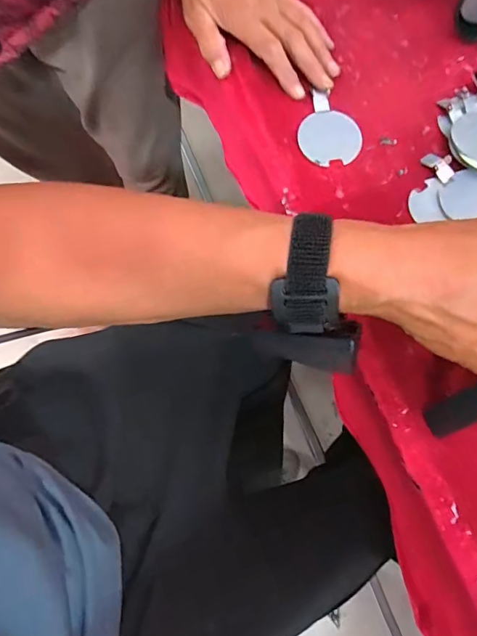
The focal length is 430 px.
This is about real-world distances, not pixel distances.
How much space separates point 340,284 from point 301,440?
2.626ft

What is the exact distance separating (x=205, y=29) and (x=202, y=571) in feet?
1.641

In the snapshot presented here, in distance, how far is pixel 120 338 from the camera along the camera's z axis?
0.500 meters

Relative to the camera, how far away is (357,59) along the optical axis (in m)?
0.397

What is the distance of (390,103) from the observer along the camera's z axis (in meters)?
0.383

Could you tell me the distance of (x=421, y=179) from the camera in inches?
14.05

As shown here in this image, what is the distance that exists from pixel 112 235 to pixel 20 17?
0.801ft

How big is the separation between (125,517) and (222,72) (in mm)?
407

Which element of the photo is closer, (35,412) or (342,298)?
(342,298)

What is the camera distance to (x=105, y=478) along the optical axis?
395 millimetres

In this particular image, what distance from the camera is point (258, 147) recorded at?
37.9cm

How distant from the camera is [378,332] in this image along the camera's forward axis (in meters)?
0.317

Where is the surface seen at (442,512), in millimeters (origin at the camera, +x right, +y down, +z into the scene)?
(139, 132, 278)

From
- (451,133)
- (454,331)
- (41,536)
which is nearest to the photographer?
(454,331)

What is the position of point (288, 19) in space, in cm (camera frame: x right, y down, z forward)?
(4.4, -25.6, 37.7)

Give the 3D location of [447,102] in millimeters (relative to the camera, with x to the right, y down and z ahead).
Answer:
(186, -191, 376)

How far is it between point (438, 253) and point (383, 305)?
0.037 meters

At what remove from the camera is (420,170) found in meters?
0.359

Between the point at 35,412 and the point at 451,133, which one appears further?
the point at 35,412

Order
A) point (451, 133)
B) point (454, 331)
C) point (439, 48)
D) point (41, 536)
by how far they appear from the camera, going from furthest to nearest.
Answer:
point (439, 48) > point (451, 133) > point (41, 536) > point (454, 331)

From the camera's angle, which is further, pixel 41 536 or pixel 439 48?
pixel 439 48

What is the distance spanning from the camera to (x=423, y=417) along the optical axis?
0.294 meters

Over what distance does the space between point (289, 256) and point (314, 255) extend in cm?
1.3
